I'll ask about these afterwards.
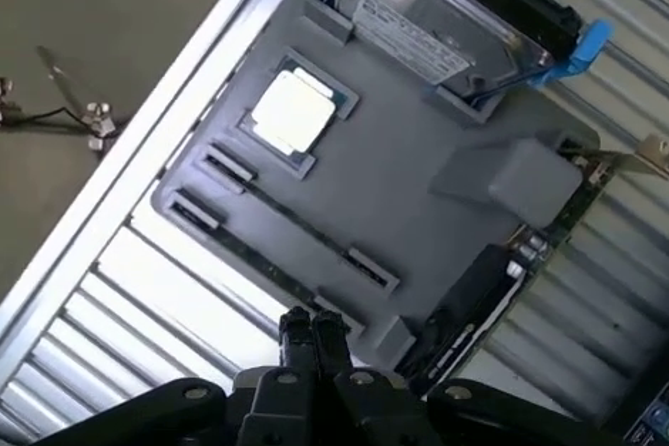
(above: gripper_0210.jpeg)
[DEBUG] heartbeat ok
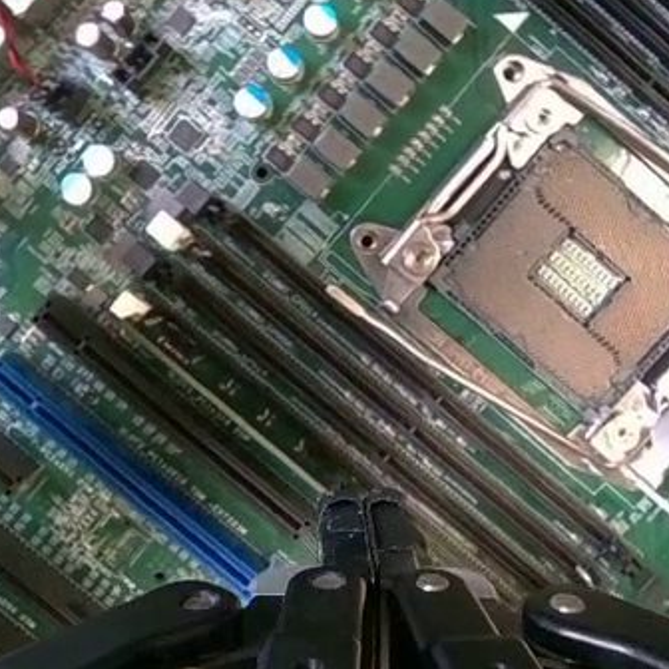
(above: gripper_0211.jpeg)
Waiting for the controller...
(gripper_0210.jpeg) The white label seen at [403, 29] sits 27 cm from the camera.
